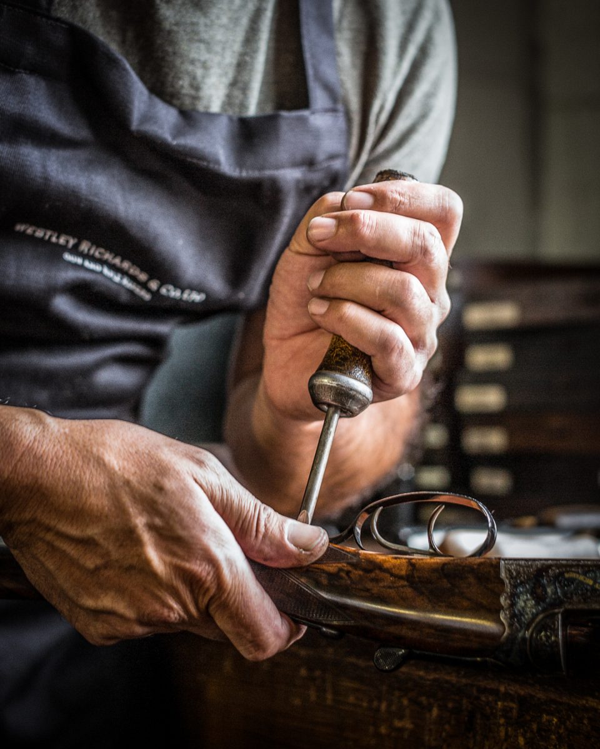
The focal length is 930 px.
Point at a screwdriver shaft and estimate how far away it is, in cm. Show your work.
Location: (319, 464)
Endpoints: (304, 521), (335, 406)
Apparent size = sqrt((335 - 304)^2 + (521 - 406)^2) = 119 px
Real size ≈ 6.2 cm
Depth = focal length * real size / apparent size = 930 * 6.2 / 119 = 48.5 cm
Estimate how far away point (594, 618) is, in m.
0.406
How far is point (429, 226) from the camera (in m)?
0.493
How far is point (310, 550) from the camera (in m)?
0.451
